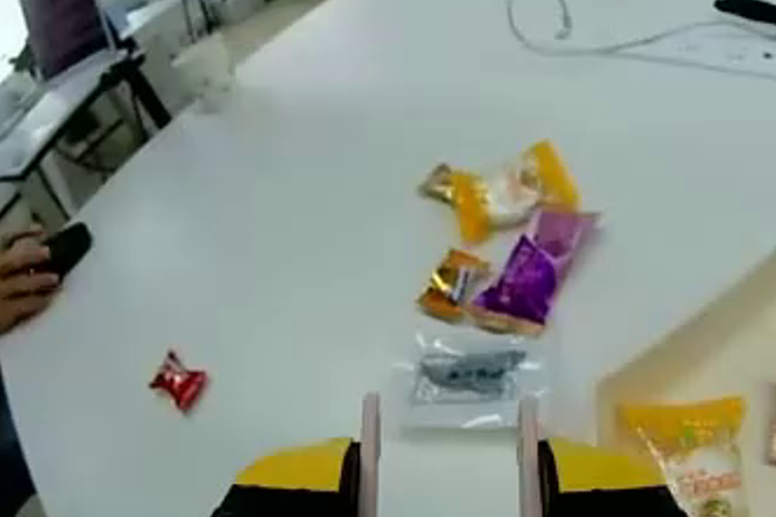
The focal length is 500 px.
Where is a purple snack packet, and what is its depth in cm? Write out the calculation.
Position in the image: (517, 300)
Endpoints: (501, 328), (561, 211)
Size in pixels = √((561 - 501)² + (328 - 211)²) = 131 px
Physical size ≈ 7.0 cm
Distance = focal length · physical size / size in pixels = 500 · 7.0 / 131 = 26.7 cm
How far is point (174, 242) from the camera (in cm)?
39.5
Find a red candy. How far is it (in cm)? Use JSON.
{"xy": [185, 382], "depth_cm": 26.4}
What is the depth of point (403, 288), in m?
0.285
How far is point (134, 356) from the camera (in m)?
0.307
